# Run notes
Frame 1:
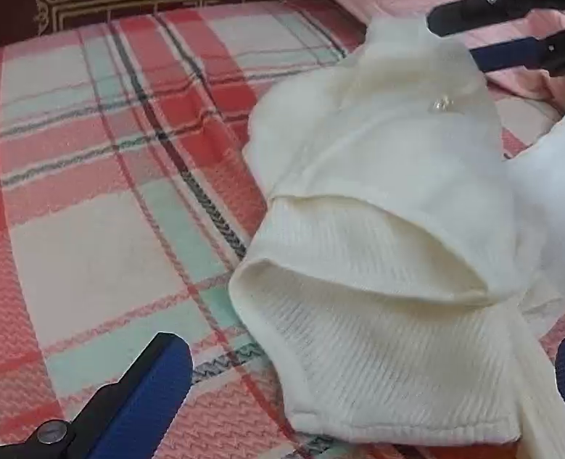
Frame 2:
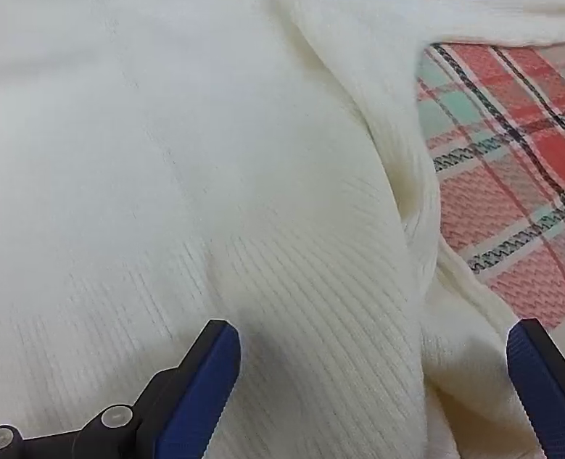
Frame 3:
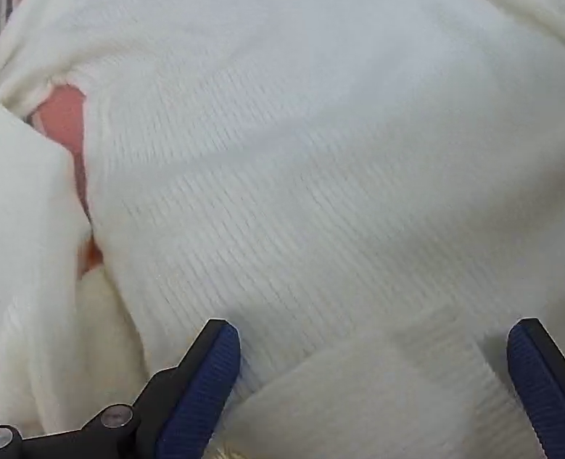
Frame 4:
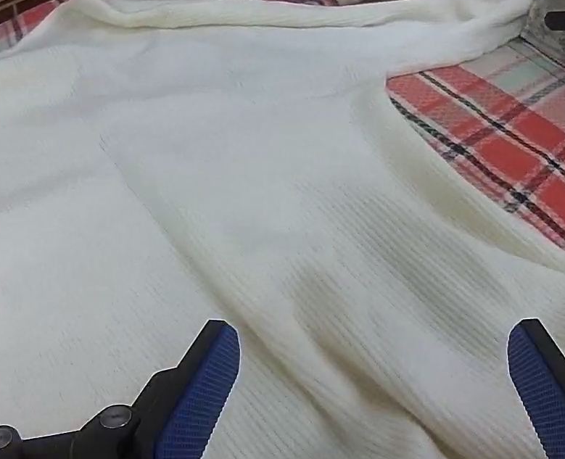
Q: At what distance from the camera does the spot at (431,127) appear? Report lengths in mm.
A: It's about 272 mm away.
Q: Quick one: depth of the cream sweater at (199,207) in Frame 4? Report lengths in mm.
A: About 211 mm.
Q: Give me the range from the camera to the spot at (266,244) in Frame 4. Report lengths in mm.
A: I'd estimate 199 mm.
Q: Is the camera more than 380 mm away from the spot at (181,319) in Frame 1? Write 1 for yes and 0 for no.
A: 0
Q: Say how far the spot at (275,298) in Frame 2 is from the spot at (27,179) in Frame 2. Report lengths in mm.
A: Just about 105 mm.
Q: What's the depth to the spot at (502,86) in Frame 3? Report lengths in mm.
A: Close to 152 mm.
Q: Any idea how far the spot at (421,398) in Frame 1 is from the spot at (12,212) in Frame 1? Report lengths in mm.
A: My estimate is 229 mm.
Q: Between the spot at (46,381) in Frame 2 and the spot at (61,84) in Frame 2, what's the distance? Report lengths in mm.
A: About 120 mm, straight-line.
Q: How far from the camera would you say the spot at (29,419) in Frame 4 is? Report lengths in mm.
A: About 149 mm.
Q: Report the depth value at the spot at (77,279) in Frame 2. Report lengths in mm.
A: Roughly 138 mm.
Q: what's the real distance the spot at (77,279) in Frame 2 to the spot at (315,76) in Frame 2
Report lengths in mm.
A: Approximately 130 mm.
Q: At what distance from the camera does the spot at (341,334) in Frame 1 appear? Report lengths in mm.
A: The camera is 192 mm from the spot at (341,334) in Frame 1.
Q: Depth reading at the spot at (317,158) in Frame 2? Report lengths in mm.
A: The spot at (317,158) in Frame 2 sits about 161 mm away.
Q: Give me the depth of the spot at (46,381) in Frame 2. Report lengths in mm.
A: Roughly 121 mm.
